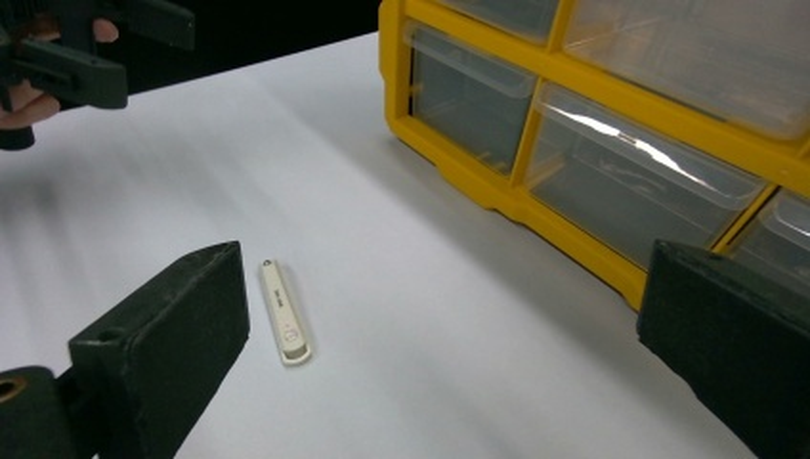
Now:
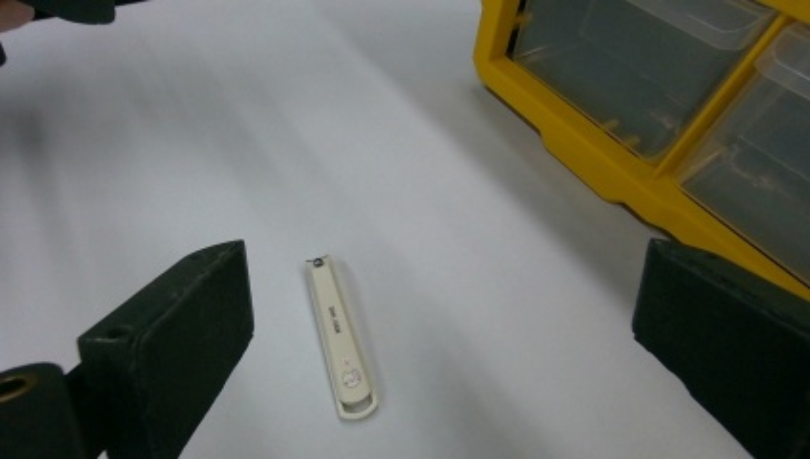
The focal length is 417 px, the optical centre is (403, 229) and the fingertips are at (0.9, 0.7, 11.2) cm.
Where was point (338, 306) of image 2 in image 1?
[281, 290]
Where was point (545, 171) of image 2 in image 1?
[441, 193]
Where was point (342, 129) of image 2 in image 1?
[287, 174]
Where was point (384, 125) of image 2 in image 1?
[319, 170]
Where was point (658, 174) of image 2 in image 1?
[511, 185]
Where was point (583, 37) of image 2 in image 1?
[466, 98]
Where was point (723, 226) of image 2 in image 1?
[558, 217]
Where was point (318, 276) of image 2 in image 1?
[266, 271]
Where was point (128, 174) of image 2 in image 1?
[123, 217]
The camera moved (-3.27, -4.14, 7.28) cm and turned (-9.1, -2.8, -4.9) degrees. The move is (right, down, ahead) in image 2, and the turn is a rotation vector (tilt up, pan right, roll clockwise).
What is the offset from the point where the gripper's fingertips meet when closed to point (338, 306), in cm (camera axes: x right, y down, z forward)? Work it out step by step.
Match in image 1: (281, 290)
Lens distortion: small
Without the rotation = (281, 290) rotated by (9.1, 2.8, 4.9) degrees = (302, 214)
Disparity in y = 214 - 306 = -92 px
Pixels from centre = 214 - 229 = -15 px
Depth = (focal length × move down - pixels from centre × move ahead) / disparity = (417 × (-4.14) - (-15) × 7.28) / (-92) = (-1726.38 - (-109.2)) / (-92) = -1617.18 / (-92) = 17.6 cm
Right of the camera = (x - centre x) × depth / focal length = (338 - 403) × 17.6 / 417 = -2.7 cm
Down from the camera = (y - centre y) × depth / focal length = (306 - 229) × 17.6 / 417 = 3.2 cm
Offset = (right, down, depth) - fingertips = (-2.7, 3.2, 17.6) - (0.9, 0.7, 11.2) = (-3.6, 2.5, 6.4) cm
Between the fingers? no
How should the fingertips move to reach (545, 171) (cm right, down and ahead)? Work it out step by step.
Match in image 1: (441, 193)
Lens distortion: small
Without the rotation = (441, 193) rotated by (9.1, 2.8, 4.9) degrees = (469, 129)
Disparity in x = 469 - 545 = -76 px
Pixels from centre = 469 - 403 = 66 px
Depth = (focal length × move right - pixels from centre × move ahead) / disparity = (417 × (-3.27) - 66 × 7.28) / (-76) = (-1363.59 - 480.48) / (-76) = -1844.07 / (-76) = 24.3 cm
Right of the camera = (x - centre x) × depth / focal length = (545 - 403) × 24.3 / 417 = 8.3 cm
Down from the camera = (y - centre y) × depth / focal length = (171 - 229) × 24.3 / 417 = -3.4 cm
Offset = (right, down, depth) - fingertips = (8.3, -3.4, 24.3) - (0.9, 0.7, 11.2) = (7.4, -4.1, 13.1) cm
Between the fingers? no
